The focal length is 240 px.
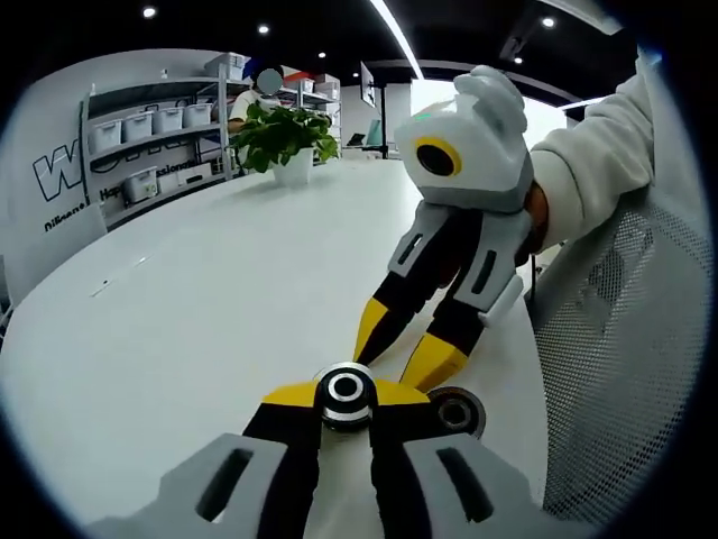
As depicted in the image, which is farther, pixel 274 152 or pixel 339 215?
pixel 274 152

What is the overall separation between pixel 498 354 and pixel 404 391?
4.54 inches

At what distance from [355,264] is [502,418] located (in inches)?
8.79

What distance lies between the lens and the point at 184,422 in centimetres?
10.5

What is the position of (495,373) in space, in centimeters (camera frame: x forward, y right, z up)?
(14.4, 10.6, -7.5)

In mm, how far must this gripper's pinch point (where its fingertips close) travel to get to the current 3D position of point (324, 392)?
22

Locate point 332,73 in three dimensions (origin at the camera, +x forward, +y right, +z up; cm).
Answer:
(403.5, -51.4, 465.8)

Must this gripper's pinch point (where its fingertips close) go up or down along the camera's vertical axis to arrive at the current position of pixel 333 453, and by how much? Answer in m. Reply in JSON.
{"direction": "down", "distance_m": 0.041}

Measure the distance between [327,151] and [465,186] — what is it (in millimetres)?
688

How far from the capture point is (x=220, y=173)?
88.50 inches

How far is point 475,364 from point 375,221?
1.012 ft

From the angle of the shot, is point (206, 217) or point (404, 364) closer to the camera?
point (404, 364)

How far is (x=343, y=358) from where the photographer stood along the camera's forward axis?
0.543 feet

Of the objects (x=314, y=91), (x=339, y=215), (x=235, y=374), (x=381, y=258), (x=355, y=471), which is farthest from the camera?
(x=314, y=91)

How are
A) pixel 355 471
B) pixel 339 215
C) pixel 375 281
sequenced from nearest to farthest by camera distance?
pixel 355 471 → pixel 375 281 → pixel 339 215

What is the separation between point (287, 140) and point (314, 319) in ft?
2.135

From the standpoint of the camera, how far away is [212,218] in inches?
19.00

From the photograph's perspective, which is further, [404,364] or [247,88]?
[247,88]

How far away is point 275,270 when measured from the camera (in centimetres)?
27.4

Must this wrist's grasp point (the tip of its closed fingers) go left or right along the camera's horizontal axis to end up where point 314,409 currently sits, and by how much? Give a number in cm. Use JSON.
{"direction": "left", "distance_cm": 2.0}

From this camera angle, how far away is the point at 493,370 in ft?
0.483

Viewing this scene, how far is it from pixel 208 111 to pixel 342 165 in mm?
1721

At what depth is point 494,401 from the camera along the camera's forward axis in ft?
0.408

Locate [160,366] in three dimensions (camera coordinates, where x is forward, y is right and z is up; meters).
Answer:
(0.140, -0.165, -0.079)

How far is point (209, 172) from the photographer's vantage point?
6.784 feet

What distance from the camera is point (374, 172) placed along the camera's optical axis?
983 millimetres

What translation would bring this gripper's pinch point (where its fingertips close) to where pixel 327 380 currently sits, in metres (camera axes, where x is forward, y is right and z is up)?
(0.012, -0.020, -0.003)
